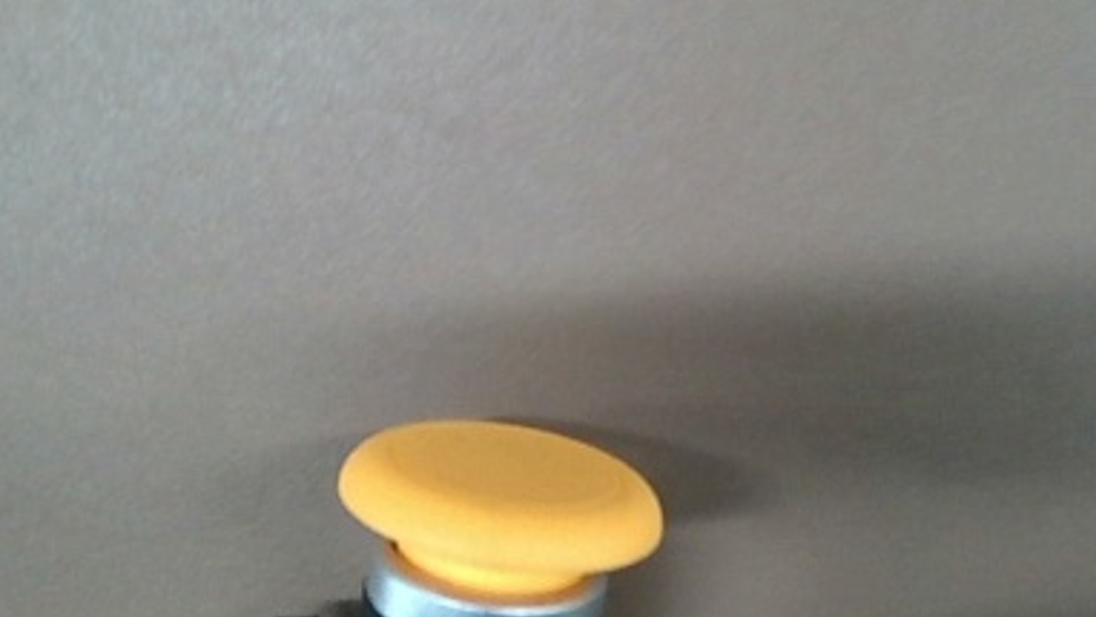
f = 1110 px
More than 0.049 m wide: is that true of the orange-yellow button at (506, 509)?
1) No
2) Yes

1)

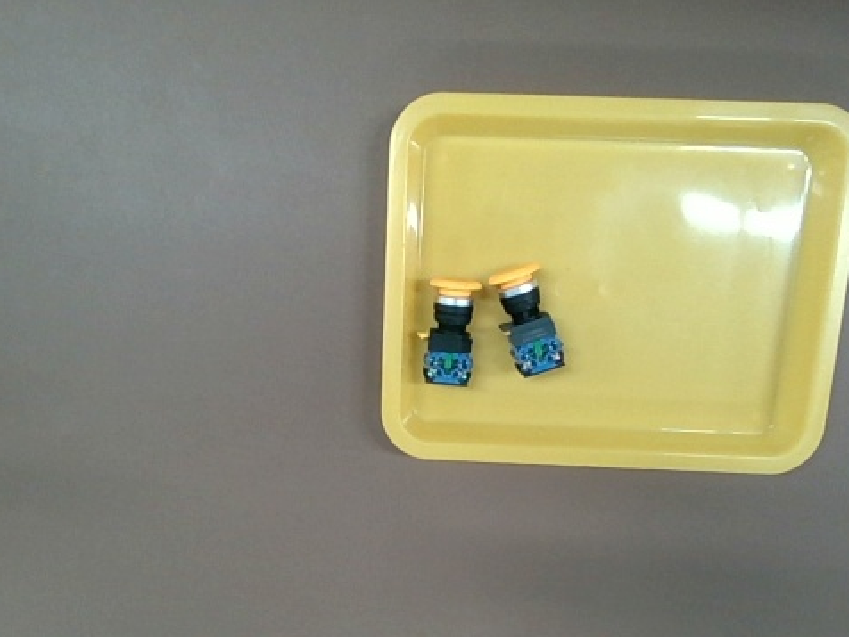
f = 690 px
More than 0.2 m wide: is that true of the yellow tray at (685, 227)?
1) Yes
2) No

1)

